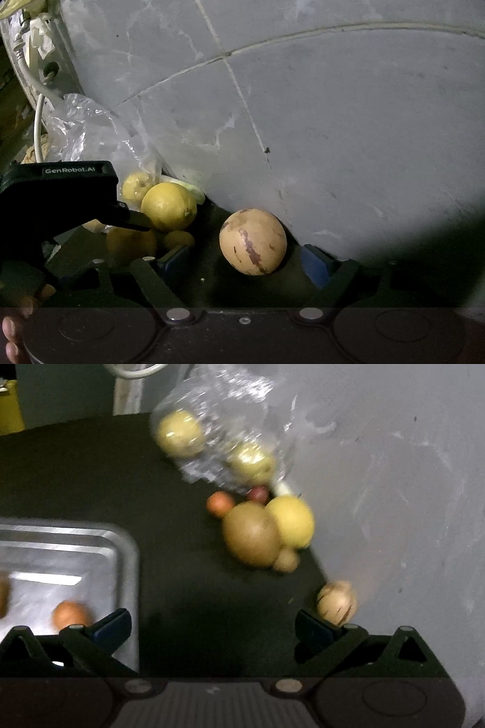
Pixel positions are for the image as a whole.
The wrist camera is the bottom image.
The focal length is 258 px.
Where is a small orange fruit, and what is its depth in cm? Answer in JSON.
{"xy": [219, 503], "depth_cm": 26.9}
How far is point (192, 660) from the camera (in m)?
0.209
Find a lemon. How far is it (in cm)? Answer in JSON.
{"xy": [291, 519], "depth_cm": 25.8}
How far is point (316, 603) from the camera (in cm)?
27.4
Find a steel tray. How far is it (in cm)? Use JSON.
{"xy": [128, 551], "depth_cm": 22.1}
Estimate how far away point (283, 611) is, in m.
0.258
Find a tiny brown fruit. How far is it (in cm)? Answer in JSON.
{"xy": [286, 560], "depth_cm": 26.4}
